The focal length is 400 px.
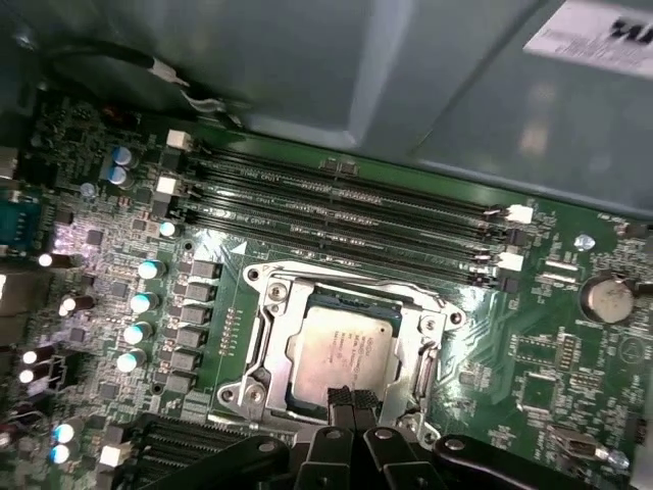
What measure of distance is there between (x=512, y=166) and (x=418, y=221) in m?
0.045

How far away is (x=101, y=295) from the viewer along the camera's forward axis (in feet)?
0.601

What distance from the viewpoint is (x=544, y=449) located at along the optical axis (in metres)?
0.185

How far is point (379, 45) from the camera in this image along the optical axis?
0.325 ft

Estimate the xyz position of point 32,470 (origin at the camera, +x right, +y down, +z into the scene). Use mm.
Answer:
(-134, 100, 181)

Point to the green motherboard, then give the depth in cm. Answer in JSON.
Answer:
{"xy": [531, 351], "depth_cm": 18.6}

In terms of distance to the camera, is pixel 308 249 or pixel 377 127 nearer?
pixel 377 127

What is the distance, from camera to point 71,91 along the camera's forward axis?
0.602 feet

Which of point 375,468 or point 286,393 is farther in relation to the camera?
point 286,393

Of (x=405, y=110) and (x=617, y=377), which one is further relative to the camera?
(x=617, y=377)

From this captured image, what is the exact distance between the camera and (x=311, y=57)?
0.116 m

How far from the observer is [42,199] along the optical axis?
0.184 meters

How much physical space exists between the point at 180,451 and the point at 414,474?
0.129 metres

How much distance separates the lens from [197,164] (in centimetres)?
17.7

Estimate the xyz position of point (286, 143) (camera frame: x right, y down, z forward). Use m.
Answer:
(-0.019, -0.049, 0.186)

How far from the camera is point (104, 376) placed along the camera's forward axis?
18.3cm

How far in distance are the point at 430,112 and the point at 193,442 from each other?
16.7 cm

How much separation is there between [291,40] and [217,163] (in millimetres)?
85
